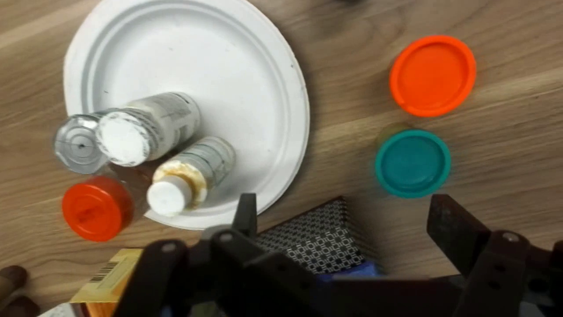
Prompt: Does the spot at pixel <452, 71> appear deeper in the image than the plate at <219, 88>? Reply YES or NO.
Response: NO.

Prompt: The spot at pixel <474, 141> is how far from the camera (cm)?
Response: 26.7 cm.

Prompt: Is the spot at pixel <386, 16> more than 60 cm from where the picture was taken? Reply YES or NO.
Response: NO.

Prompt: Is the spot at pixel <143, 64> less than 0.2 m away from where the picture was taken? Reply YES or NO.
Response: NO.

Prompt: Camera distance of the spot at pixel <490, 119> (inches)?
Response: 10.2 in.

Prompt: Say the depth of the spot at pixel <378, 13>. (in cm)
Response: 24.7 cm.

